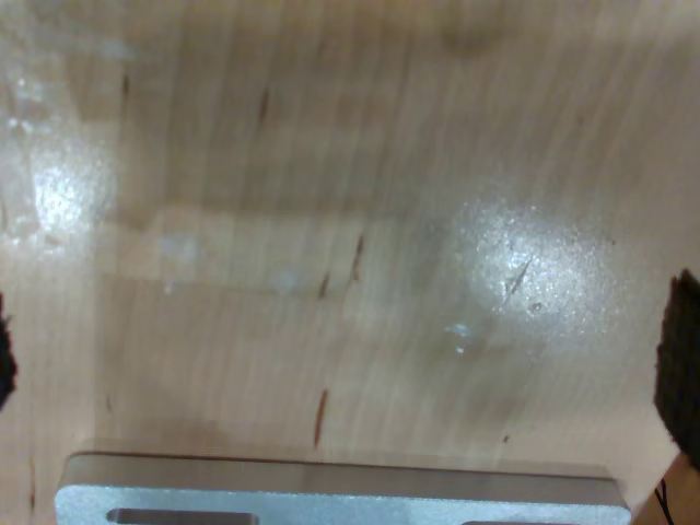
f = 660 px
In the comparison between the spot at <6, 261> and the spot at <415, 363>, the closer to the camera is the spot at <6, 261>.
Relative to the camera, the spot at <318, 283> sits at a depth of 4.7 inches.
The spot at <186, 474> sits 5.3 inches from the camera.
